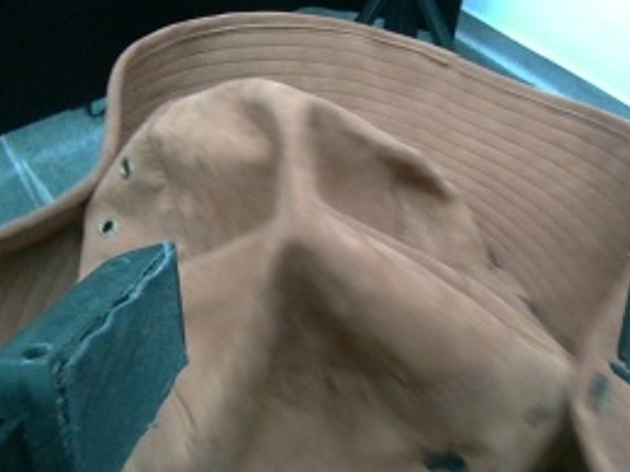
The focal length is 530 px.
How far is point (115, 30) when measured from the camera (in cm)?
132.5

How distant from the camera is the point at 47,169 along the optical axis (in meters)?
1.433

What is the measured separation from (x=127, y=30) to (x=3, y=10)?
0.264 meters

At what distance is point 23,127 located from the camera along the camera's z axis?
140.0cm

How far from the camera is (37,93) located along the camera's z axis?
1349mm

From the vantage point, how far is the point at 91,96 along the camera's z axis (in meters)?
1.426

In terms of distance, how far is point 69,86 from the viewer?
137.6 centimetres

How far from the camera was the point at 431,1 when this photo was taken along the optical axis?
1411mm

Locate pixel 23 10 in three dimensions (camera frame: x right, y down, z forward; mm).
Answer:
(-627, -486, 1185)

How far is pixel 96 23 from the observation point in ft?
4.220

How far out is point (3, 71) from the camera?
1.264m

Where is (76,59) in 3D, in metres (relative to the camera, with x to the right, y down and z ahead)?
(-0.577, -0.430, 1.330)

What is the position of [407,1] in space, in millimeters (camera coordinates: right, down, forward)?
(259, -652, 1444)
